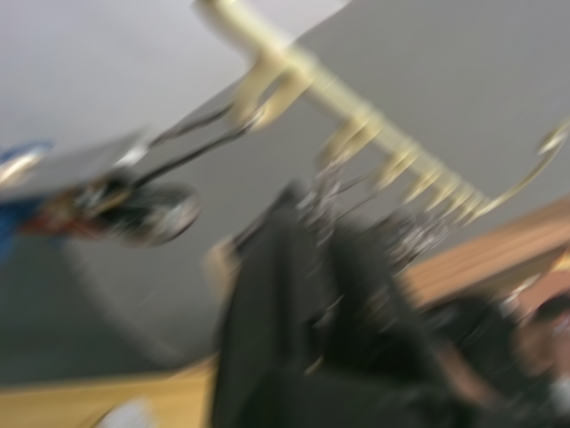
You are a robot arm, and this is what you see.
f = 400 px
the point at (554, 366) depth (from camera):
35.8 in
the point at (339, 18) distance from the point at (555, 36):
16.9 in
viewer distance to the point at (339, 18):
35.1 in
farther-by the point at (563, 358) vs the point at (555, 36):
8.7 in
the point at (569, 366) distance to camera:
35.4 in
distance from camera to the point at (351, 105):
4.9 in
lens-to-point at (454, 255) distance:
18.9 in
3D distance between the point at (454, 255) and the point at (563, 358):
25.9 in
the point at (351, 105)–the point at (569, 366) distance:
41.7 in
